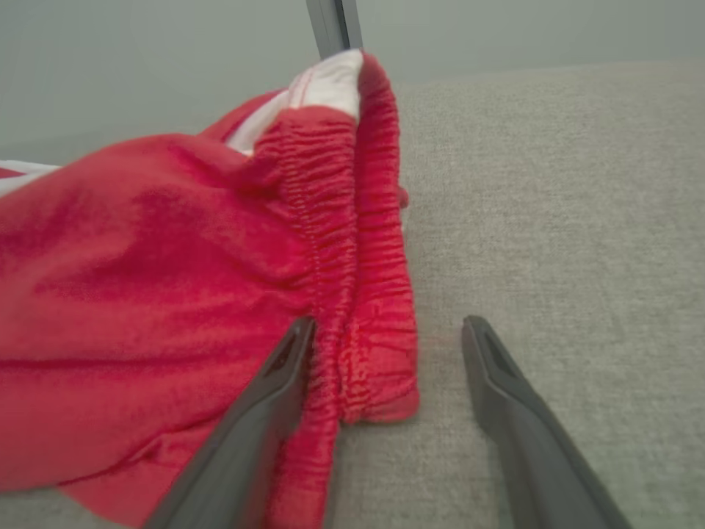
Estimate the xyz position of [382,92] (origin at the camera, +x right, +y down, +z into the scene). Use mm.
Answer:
(9, -48, 106)

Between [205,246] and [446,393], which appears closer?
[446,393]

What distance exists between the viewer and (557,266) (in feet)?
0.357

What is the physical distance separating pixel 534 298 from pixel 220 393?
0.093 metres

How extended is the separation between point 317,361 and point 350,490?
31 mm

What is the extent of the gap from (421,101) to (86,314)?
19.3 cm

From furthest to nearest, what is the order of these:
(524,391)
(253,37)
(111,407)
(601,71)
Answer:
1. (253,37)
2. (601,71)
3. (111,407)
4. (524,391)

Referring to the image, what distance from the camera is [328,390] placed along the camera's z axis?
3.51 inches

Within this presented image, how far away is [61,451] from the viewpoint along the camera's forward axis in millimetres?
97

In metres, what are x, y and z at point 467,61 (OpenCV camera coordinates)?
(0.162, -0.285, 0.518)

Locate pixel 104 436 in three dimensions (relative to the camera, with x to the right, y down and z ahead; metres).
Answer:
(-0.066, 0.046, 0.097)

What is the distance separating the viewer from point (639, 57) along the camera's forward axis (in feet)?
1.516

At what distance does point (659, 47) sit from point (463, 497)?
63.1cm

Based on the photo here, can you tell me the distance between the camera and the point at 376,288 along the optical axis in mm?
99

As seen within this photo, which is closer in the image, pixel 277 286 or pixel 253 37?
pixel 277 286

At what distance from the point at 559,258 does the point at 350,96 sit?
0.260ft

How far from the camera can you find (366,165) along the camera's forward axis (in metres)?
0.108

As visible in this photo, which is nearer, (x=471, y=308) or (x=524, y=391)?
(x=524, y=391)

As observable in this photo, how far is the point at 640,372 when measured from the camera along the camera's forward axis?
82 millimetres

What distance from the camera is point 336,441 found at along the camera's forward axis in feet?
0.289

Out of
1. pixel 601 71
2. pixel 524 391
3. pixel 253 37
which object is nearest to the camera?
pixel 524 391

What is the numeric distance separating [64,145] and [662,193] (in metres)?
0.371

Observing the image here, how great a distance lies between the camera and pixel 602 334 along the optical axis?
91mm
